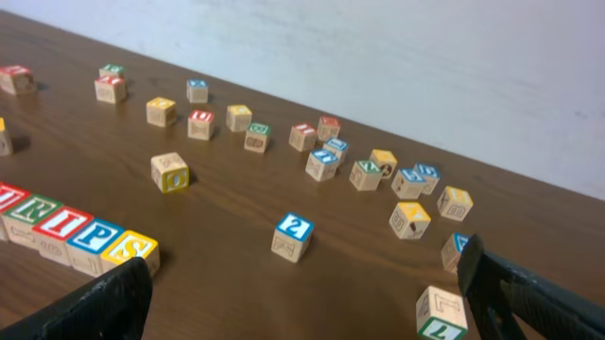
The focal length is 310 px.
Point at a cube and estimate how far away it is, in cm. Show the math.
Location: (168, 166)
Endpoints: (151, 176), (188, 169)
Span in the image = √((188 − 151)² + (176 − 169)²) = 38 px
Real span ≈ 4.0 cm
Depth = focal length × real span / span in the image = 310 × 4.0 / 38 = 32.6 cm
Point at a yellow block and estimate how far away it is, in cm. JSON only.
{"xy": [414, 212], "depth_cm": 34.8}
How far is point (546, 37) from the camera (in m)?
0.453
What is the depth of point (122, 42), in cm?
66.8
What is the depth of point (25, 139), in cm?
36.0
